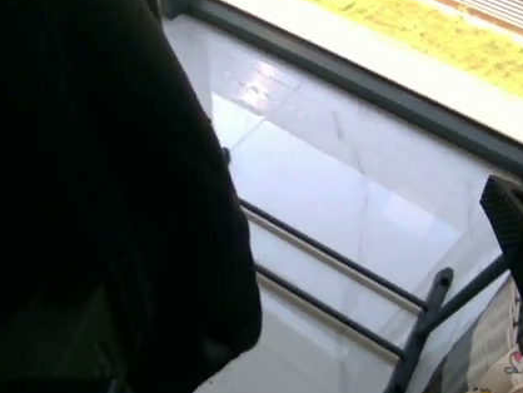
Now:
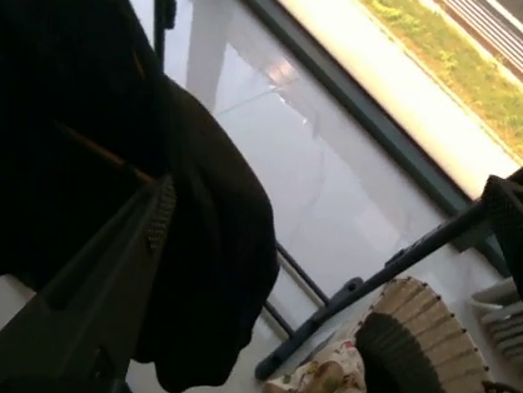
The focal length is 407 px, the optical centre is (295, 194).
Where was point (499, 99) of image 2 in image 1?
[477, 47]
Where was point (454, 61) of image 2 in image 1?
[421, 27]
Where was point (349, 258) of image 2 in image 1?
[429, 251]
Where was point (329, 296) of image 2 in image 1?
[423, 298]
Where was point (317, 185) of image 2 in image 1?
[362, 186]
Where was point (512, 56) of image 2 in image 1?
[474, 3]
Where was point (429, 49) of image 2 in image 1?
[393, 23]
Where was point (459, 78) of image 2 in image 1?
[431, 40]
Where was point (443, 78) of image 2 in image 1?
[416, 46]
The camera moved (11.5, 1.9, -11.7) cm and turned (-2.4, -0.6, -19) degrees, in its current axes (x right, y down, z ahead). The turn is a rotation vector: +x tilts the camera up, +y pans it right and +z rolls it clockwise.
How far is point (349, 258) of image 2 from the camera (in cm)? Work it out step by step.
Same point in image 1: (429, 251)
Lens distortion: small
Corrected for the turn = (429, 251) rotated by (2.4, 0.6, 19) degrees = (410, 275)
Disparity in x = 410 - 349 = 61 px
Pixels from centre = 410 - 295 = 115 px
Depth = (focal length × move right - pixels from centre × move ahead) / disparity = (407 × 11.5 - 115 × (-11.7)) / 61 = (4680.5 - (-1345.5)) / 61 = 6026 / 61 = 98.8 cm
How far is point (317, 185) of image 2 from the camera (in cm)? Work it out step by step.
Same point in image 1: (362, 186)
Lens distortion: small
Corrected for the turn = (362, 186) rotated by (2.4, 0.6, 19) degrees = (368, 192)
Disparity in x = 368 - 317 = 51 px
Pixels from centre = 368 - 295 = 73 px
Depth = (focal length × move right - pixels from centre × move ahead) / disparity = (407 × 11.5 - 73 × (-11.7)) / 51 = (4680.5 - (-854.1)) / 51 = 5534.6 / 51 = 108.5 cm
